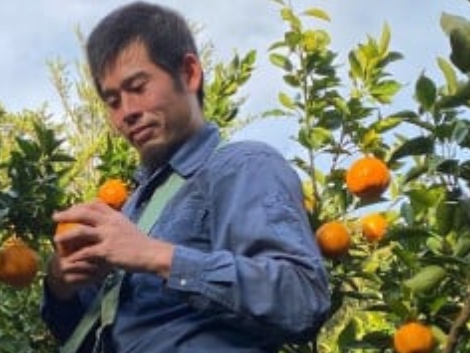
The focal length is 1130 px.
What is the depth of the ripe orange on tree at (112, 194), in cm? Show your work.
Opposite edges: (100, 183), (127, 200)
Real size ≈ 7.1 cm
Size in pixels = √((127 − 100)² + (200 − 183)²) = 32 px
Depth = focal length × real size ÷ size in pixels = 1130 × 7.1 ÷ 32 = 250.7 cm
